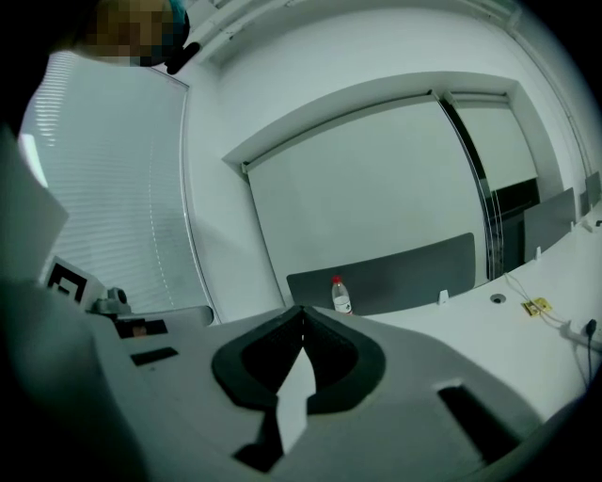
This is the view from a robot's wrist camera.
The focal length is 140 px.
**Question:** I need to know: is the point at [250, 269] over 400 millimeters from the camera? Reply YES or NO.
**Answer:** YES

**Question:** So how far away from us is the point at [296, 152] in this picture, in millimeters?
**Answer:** approx. 754 millimeters

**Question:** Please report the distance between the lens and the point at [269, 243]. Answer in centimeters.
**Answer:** approx. 88.2 centimeters

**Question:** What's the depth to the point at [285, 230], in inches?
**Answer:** approx. 32.7 inches

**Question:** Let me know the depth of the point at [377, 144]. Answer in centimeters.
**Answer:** approx. 59.4 centimeters

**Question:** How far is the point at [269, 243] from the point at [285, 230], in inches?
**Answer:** approx. 5.7 inches

